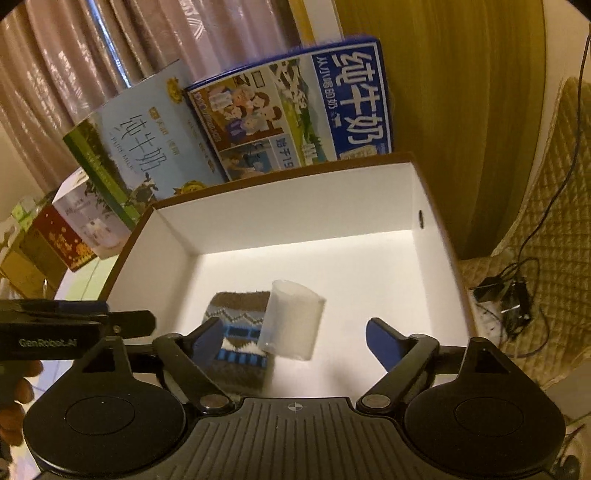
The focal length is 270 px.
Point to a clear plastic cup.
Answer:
(291, 319)

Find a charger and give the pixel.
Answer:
(517,301)

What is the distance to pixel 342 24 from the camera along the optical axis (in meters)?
0.32

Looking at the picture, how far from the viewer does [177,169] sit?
1.252ft

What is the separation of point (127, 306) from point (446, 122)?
2.073 feet

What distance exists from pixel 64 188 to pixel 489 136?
0.91m

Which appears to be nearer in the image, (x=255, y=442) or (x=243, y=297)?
(x=255, y=442)

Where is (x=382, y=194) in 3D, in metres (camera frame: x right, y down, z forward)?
(0.100, -0.069, 0.301)

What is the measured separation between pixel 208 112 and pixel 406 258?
1.124 feet

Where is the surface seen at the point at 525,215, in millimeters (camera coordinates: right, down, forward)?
(589, -103, 518)

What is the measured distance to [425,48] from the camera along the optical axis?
1.127 feet

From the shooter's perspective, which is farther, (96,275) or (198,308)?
(96,275)

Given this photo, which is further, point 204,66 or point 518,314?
point 204,66

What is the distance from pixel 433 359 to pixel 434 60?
52.2 cm

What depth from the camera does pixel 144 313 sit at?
0.554ft

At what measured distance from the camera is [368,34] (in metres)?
0.33

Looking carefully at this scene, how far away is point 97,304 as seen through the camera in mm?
211

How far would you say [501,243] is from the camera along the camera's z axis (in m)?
0.63

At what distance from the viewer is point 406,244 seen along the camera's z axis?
0.33 meters
